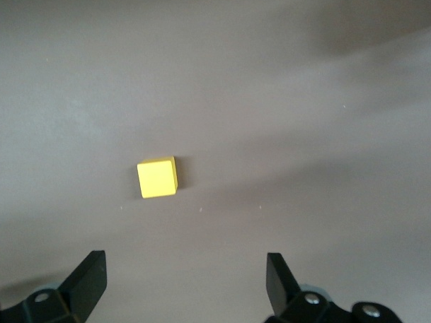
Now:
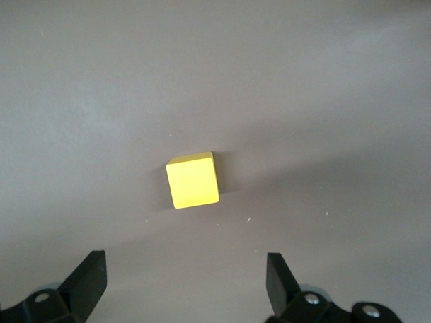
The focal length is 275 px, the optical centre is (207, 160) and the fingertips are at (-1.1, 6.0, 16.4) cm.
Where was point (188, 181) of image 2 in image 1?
[154, 178]
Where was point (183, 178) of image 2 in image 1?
[150, 175]
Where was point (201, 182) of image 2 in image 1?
[163, 179]
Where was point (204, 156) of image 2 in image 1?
[166, 159]
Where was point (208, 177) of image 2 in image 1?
[168, 175]
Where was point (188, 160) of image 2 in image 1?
[154, 161]
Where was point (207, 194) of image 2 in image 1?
[167, 188]
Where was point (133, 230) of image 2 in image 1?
[110, 215]
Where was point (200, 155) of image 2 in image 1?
[164, 158]
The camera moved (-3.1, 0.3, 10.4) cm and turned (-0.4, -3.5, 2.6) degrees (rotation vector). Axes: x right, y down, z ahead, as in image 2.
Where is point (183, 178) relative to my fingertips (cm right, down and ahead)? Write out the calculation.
Same point in image 1: (150, 175)
Lens distortion: small
Without the rotation = (150, 175) rotated by (0.4, 3.5, -2.6) degrees = (168, 175)
Parallax in x = 168 - 183 = -15 px
Pixels from centre = 168 - 207 = -39 px
Depth = (focal length × move right - pixels from centre × move ahead) / parallax = (275 × (-3.1) - (-39) × 10.4) / (-15) = (-852.5 - (-405.6)) / (-15) = -446.9 / (-15) = 29.8 cm
Right of the camera = (x - centre x) × depth / focal length = (183 - 207) × 29.8 / 275 = -2.6 cm
Down from the camera = (y - centre y) × depth / focal length = (178 - 160) × 29.8 / 275 = 2.0 cm
From the fingertips = (right, down, depth) - fingertips = (-2.6, 2.0, 29.8) - (-1.1, 6.0, 16.4) = (-1.5, -4.0, 13.4) cm
Would closing now pinch that exact spot? no
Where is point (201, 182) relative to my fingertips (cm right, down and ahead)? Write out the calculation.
Same point in image 1: (163, 179)
Lens distortion: small
Without the rotation = (163, 179) rotated by (0.4, 3.5, -2.6) degrees = (181, 179)
Parallax in x = 181 - 201 = -20 px
Pixels from centre = 181 - 207 = -26 px
Depth = (focal length × move right - pixels from centre × move ahead) / parallax = (275 × (-3.1) - (-26) × 10.4) / (-20) = (-852.5 - (-270.4)) / (-20) = -582.1 / (-20) = 29.1 cm
Right of the camera = (x - centre x) × depth / focal length = (201 - 207) × 29.1 / 275 = -0.6 cm
Down from the camera = (y - centre y) × depth / focal length = (182 - 160) × 29.1 / 275 = 2.3 cm
From the fingertips = (right, down, depth) - fingertips = (-0.6, 2.3, 29.1) - (-1.1, 6.0, 16.4) = (0.5, -3.7, 12.7) cm
Would closing now pinch that exact spot? no
